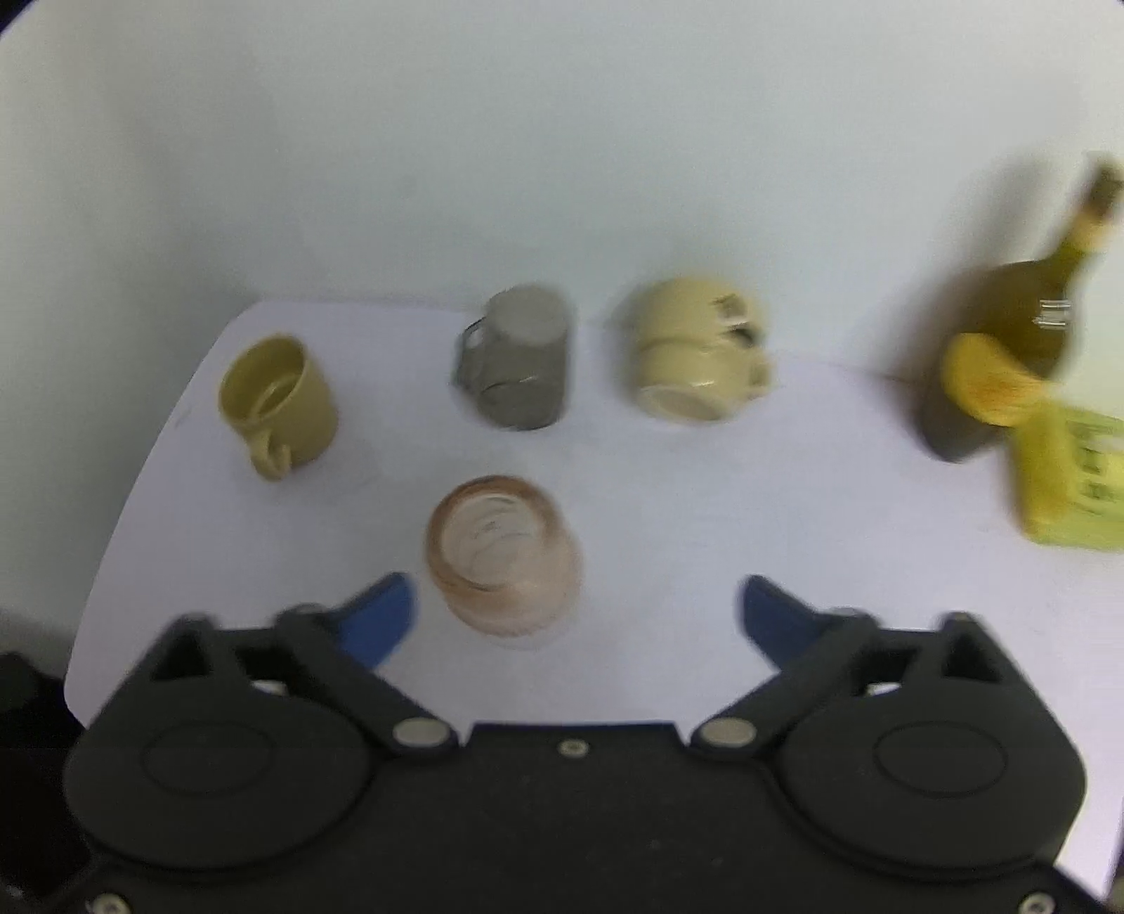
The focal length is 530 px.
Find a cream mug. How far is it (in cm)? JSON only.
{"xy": [696, 359], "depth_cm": 31.6}
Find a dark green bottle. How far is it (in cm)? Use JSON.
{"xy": [1012, 331], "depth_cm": 23.8}
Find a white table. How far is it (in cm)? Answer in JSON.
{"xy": [703, 507], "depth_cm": 33.5}
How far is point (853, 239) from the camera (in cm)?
30.9
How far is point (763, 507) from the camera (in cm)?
33.2
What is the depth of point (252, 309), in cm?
47.3
